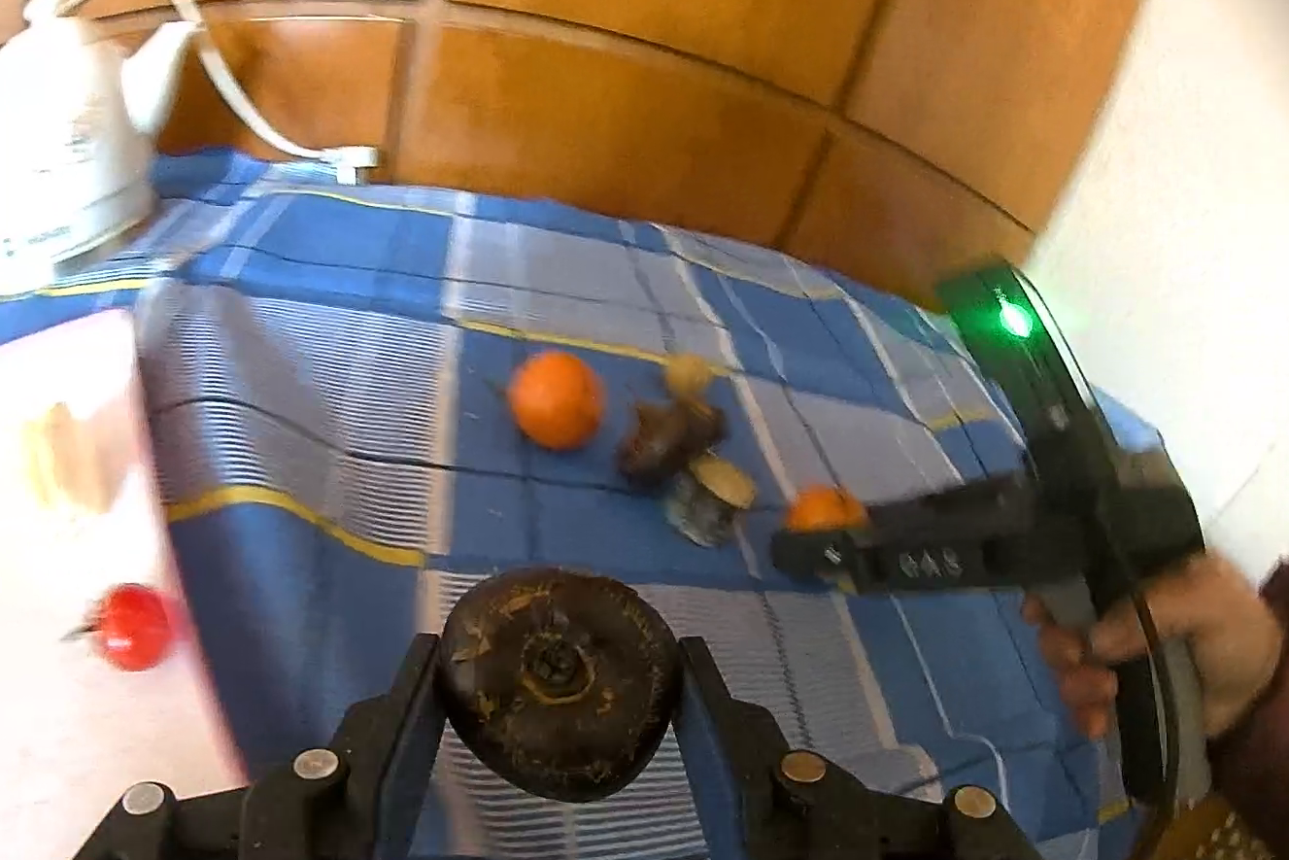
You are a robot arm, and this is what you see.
Prompt: To pass between the dark round wrinkled fruit seen at column 559, row 672 and the small red tomato seen at column 132, row 629 without going around either, which side of the small red tomato seen at column 132, row 629 should the fingers skim past, left or right?
Response: right

Prompt: Seen from the reverse side of a transparent slide of this photo, which side of the dark round wrinkled fruit seen at column 559, row 672 is the small red tomato seen at column 132, row 629 on: right or left?
Response: right

